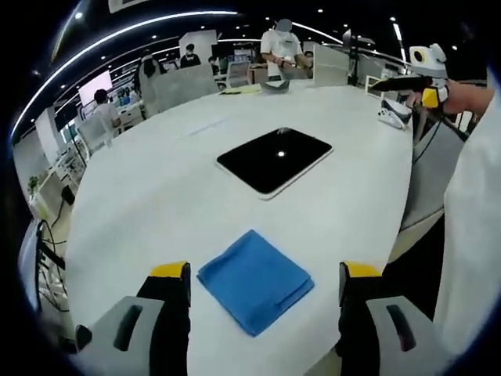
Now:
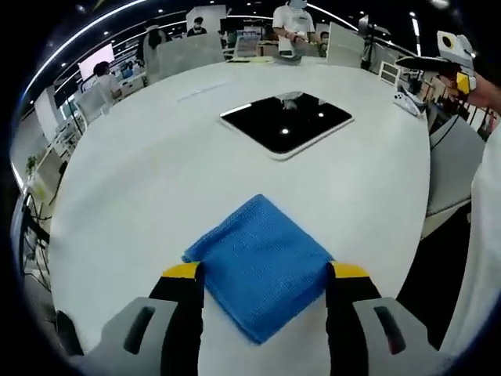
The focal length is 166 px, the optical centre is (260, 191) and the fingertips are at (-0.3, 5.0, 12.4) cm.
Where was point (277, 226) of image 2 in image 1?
[266, 254]
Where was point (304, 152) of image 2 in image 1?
[287, 189]
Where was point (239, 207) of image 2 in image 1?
[234, 242]
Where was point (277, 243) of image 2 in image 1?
[264, 265]
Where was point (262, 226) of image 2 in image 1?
[254, 255]
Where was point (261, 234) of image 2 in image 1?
[252, 259]
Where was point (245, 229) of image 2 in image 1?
[240, 258]
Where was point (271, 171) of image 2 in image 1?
[259, 209]
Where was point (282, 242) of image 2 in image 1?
[268, 264]
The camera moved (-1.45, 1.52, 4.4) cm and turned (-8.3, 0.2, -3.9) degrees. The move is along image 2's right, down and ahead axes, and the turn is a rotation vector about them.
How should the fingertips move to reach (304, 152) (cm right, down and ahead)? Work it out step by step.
Match in image 1: (287, 189)
Lens distortion: too large to triangulate
Depth ~ 21.3 cm
Right of the camera ~ 5.9 cm
Down from the camera ~ -5.3 cm
Offset = (right, down, depth) - fingertips = (5.9, -5.3, 21.3) - (-0.3, 5.0, 12.4) = (6.2, -10.3, 8.9) cm
Between the fingers? no
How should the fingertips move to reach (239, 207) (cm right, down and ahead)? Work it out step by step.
Match in image 1: (234, 242)
Lens distortion: small
With the camera's turn undone = (234, 242) rotated by (8.3, -0.2, 3.9) degrees = (232, 215)
Disparity in y = 215 - 207 = 8 px, too small to triangulate
Depth ~ 14.8 cm
Right of the camera = (x - centre x) * depth / focal length = (239 - 260) * 14.8 / 166 = -1.9 cm
Down from the camera = (y - centre y) * depth / focal length = (207 - 191) * 14.8 / 166 = 1.4 cm
Offset = (right, down, depth) - fingertips = (-1.9, 1.4, 14.8) - (-0.3, 5.0, 12.4) = (-1.6, -3.6, 2.4) cm
Between the fingers? no
